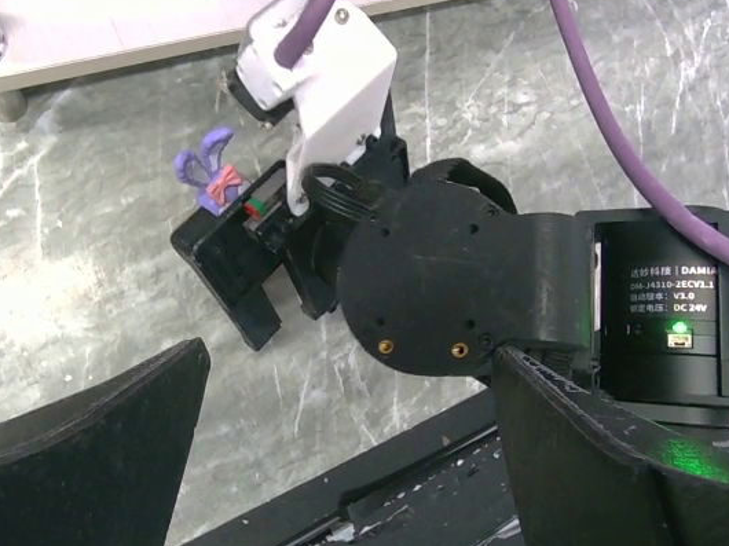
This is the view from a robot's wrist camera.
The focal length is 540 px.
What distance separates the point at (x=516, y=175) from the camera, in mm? About 446 millimetres from the camera.
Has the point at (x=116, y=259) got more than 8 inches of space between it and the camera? Yes
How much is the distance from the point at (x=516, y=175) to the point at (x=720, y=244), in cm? Best guess: 28.1 centimetres.
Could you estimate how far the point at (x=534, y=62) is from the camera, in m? I'd say 0.469 metres.
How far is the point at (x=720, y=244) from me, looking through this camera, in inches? Depth: 6.9 inches.
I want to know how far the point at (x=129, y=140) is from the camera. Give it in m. I'd say 0.336 metres.
